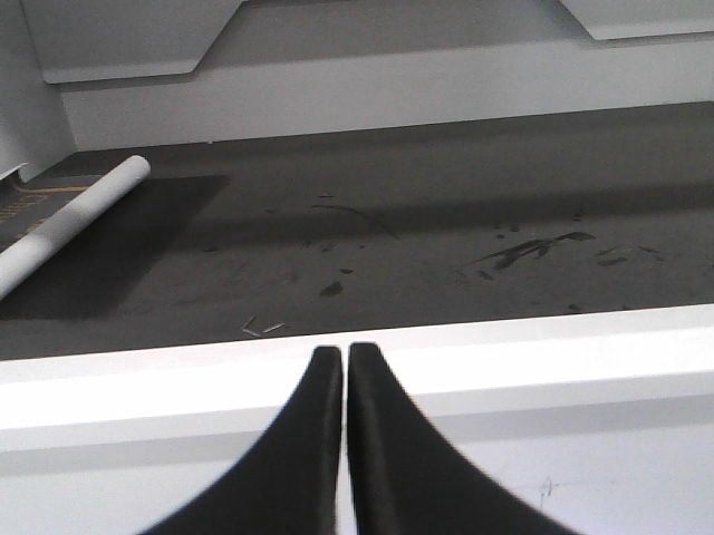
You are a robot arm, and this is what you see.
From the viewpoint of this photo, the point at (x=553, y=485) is 37.3 cm away.
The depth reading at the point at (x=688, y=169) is 69.5 cm.
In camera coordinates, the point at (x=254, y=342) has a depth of 37.3 cm.
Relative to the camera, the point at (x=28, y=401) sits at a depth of 34.4 cm.
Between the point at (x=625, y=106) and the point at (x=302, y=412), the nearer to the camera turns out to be the point at (x=302, y=412).
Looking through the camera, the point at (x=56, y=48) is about 95.0 cm away.
